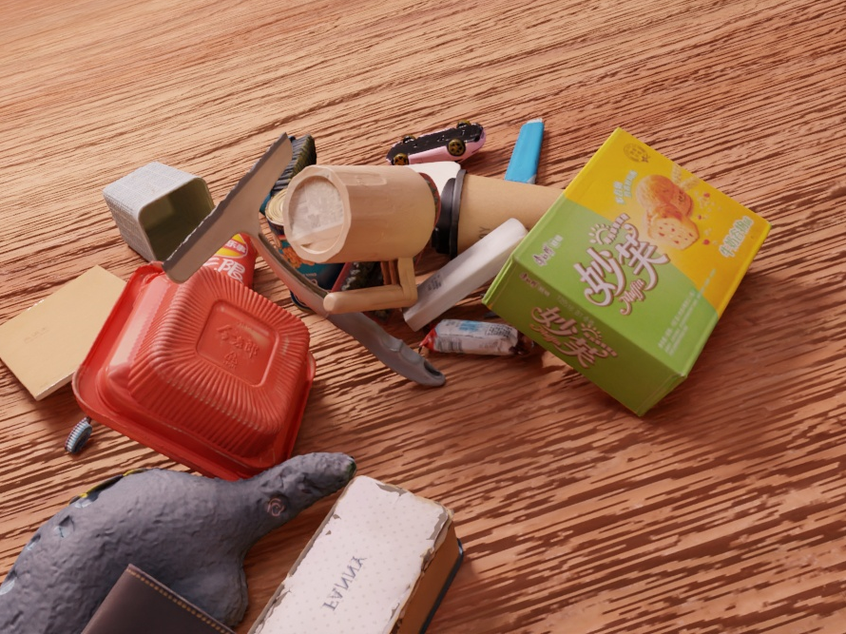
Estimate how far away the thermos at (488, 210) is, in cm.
85.0
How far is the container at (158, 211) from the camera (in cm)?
100.4
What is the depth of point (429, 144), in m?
1.01
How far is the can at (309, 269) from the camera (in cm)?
85.9
